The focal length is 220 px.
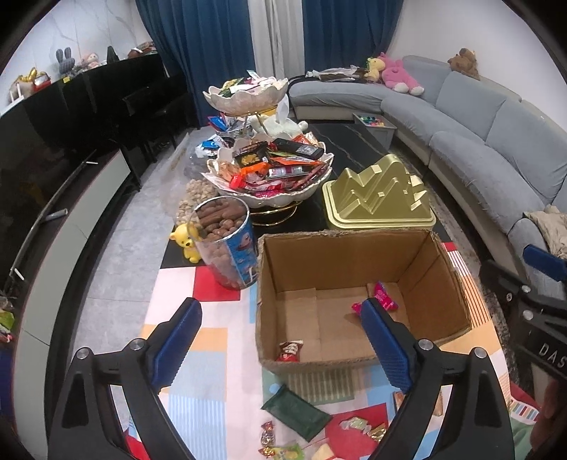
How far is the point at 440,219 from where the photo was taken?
0.98 m

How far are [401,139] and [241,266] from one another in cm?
157.9

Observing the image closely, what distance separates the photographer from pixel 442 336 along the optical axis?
21.0 centimetres

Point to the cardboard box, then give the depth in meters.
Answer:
(354, 243), 0.267 meters

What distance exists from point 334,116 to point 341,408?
6.150 feet

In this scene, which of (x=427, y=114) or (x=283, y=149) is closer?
(x=283, y=149)

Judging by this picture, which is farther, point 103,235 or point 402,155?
point 402,155

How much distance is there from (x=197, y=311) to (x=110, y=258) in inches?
52.41

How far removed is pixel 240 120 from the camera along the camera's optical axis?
2.445 feet

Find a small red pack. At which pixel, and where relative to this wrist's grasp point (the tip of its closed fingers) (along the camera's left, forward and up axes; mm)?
[290,350], offset (-14, 149, -121)

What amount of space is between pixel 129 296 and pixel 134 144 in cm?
125.2

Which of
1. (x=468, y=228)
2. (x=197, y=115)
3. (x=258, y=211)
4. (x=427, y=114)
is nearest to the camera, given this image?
(x=258, y=211)

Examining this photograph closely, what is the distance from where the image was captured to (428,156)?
3.394 feet

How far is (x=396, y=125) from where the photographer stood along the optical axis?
1305 mm

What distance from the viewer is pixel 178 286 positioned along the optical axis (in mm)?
397

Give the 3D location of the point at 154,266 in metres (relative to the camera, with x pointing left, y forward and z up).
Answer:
(0.632, 0.952, -0.132)

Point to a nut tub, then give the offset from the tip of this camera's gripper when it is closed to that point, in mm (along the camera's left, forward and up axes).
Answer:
[226, 243], offset (74, 159, 30)

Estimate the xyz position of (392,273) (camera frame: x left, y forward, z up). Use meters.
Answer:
(-0.186, 0.329, -0.056)

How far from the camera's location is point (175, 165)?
16.58 inches

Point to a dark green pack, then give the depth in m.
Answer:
(296, 412), 0.236 m

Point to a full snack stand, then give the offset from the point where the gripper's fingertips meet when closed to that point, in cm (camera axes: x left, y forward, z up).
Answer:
[272,169], offset (1.6, 28.1, 17.4)

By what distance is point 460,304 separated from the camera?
7.19 inches
